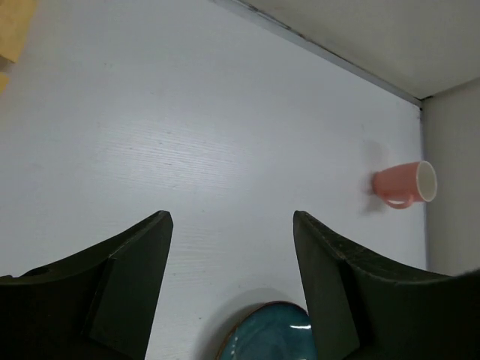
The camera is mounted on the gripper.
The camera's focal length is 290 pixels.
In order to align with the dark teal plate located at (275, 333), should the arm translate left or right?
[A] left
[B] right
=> B
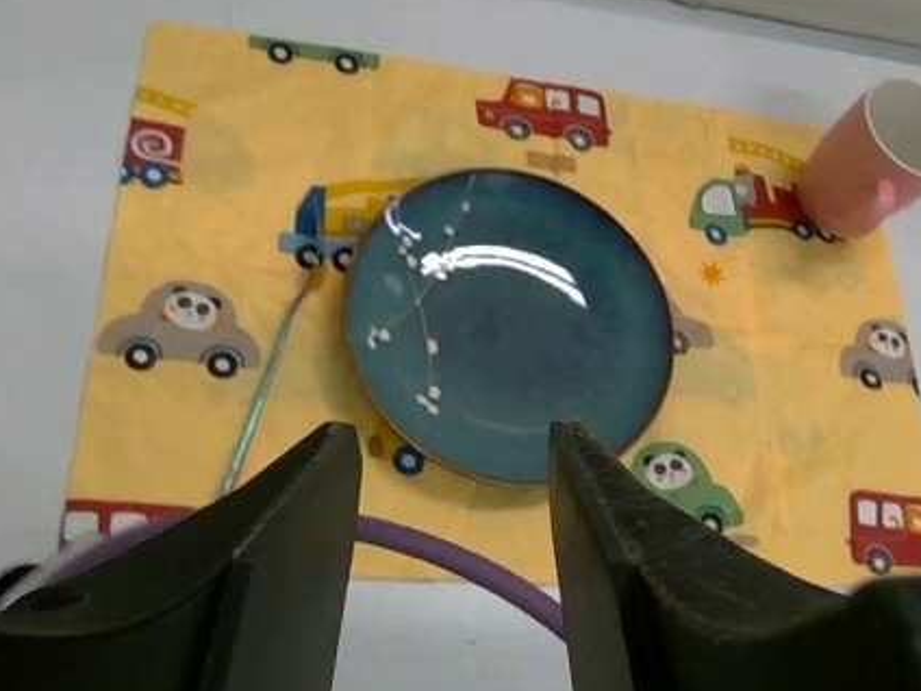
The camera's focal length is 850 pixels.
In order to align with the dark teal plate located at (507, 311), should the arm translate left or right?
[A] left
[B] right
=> B
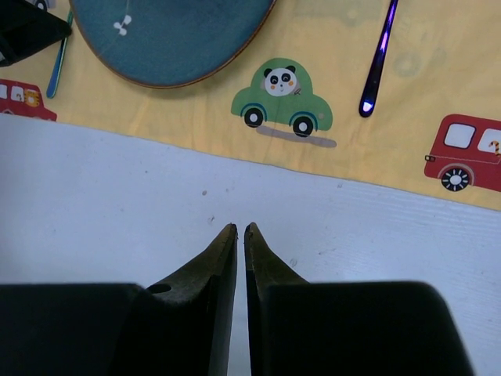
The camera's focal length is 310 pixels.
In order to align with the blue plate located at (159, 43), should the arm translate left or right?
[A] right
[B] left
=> B
